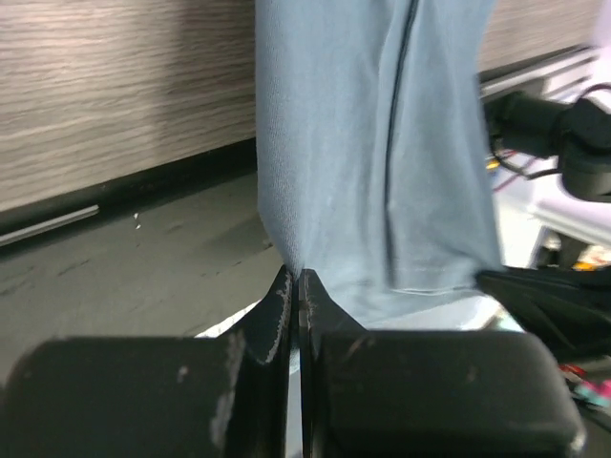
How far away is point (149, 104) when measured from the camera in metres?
0.17

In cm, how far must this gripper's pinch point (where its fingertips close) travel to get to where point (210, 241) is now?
9.7

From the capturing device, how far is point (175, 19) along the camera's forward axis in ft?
0.54

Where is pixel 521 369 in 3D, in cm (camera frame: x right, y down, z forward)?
(1.9, 1.2, 3.2)

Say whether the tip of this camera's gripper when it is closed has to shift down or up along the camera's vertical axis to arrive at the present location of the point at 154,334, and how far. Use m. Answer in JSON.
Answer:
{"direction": "down", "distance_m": 0.045}

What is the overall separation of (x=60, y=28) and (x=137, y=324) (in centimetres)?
15.2

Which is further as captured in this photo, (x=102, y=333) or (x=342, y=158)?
(x=342, y=158)

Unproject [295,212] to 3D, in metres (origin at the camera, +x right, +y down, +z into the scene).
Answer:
(-0.005, -0.008, 0.168)

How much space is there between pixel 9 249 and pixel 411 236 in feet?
0.80

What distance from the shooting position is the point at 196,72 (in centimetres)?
18.0

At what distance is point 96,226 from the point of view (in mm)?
181

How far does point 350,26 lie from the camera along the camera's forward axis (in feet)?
0.71

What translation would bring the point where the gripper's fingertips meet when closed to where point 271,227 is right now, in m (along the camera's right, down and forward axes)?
(-0.012, -0.020, 0.015)

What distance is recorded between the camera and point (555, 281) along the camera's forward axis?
27.0cm

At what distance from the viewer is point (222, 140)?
0.21 meters

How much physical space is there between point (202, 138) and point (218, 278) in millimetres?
92

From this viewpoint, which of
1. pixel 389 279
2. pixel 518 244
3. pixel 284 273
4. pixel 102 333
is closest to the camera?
pixel 284 273

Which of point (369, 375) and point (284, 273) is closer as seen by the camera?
point (369, 375)

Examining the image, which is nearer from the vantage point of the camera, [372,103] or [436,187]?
[372,103]

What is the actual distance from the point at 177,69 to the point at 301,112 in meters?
0.07

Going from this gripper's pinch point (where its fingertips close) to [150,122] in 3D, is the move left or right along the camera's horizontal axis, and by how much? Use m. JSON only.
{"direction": "left", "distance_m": 0.071}

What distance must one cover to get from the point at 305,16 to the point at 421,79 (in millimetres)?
113

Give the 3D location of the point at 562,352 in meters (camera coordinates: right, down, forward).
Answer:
(0.191, 0.090, 0.275)

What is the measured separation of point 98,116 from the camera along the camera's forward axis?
0.528 ft

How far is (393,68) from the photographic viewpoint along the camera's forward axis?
9.99 inches

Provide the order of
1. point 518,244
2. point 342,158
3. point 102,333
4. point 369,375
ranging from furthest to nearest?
point 518,244
point 342,158
point 102,333
point 369,375

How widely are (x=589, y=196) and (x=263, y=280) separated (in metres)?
0.33
